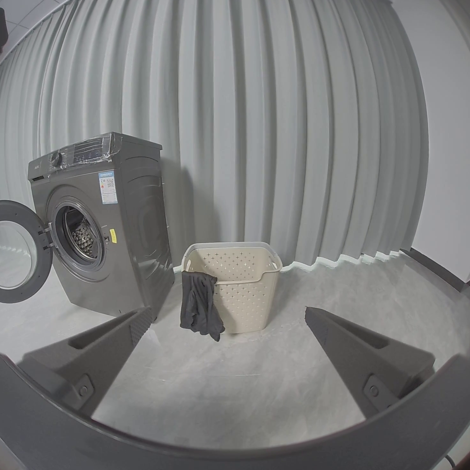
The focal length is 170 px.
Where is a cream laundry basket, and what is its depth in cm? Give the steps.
Pixel: (247, 269)
Endpoints: (231, 242), (233, 333)
Span in the image = √((233 − 231)² + (333 − 242)²) = 91 px
Actual span ≈ 42.2 cm
Distance from the camera = focal length × actual span ÷ span in the image = 170 × 42.2 ÷ 91 = 78.8 cm
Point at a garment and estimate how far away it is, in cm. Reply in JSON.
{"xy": [200, 316], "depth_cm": 54.6}
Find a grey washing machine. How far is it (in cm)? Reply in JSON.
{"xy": [97, 221], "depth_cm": 54.0}
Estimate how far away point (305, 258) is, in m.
1.163
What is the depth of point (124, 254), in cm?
56.9
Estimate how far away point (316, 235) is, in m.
1.085
